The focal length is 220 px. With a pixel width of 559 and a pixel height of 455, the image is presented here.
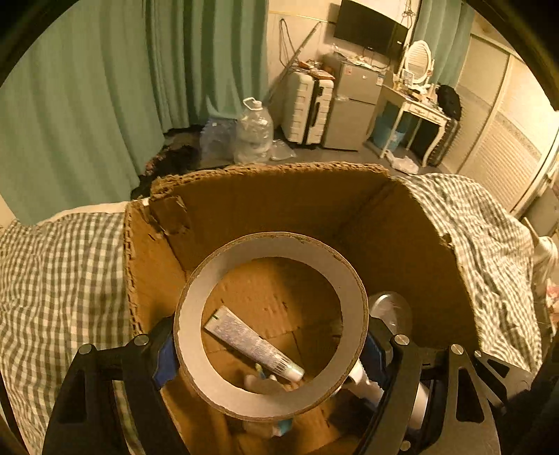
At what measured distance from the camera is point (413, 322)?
0.592ft

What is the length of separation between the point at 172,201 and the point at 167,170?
54.00 inches

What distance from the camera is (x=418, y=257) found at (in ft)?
0.568

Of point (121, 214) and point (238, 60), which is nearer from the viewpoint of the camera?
point (121, 214)

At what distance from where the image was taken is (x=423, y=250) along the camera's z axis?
0.166 m

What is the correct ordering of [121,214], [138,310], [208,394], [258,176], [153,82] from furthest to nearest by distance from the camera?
[153,82] > [121,214] > [258,176] > [138,310] > [208,394]

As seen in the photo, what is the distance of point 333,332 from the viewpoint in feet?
0.763

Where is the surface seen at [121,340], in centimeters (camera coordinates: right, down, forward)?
(-18.1, 12.1, 19.1)

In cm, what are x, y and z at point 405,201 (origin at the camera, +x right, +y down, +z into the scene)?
(12.8, -3.6, 17.4)

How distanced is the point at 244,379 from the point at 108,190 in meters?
1.112

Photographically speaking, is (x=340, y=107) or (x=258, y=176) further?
(x=340, y=107)

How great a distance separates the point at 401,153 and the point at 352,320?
8.256 ft

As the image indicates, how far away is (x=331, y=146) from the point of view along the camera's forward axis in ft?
5.519

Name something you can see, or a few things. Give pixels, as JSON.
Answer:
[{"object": "cardboard ring", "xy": [271, 322]}]

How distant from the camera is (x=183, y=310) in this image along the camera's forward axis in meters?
0.088

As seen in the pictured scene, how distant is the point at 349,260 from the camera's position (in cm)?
27.6

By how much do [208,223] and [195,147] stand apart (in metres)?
1.553

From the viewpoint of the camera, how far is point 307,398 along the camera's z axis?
7.4 cm
